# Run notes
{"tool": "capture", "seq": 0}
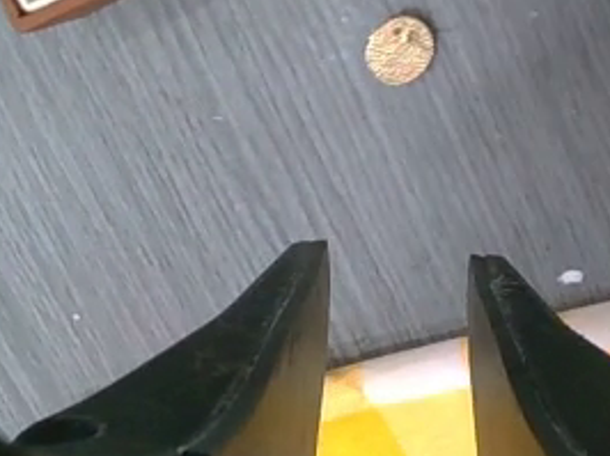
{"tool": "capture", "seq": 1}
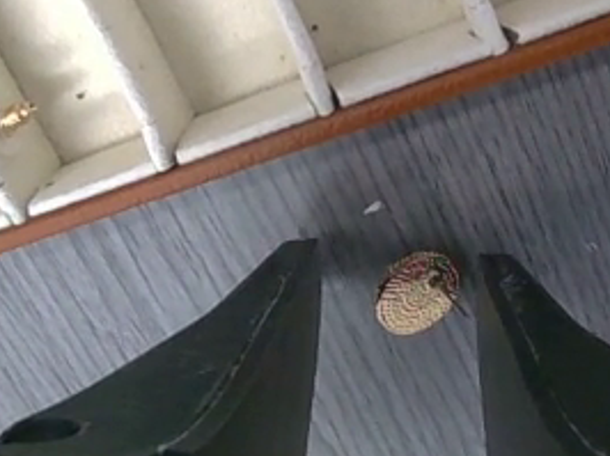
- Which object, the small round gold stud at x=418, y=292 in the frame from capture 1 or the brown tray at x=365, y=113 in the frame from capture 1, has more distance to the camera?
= small round gold stud
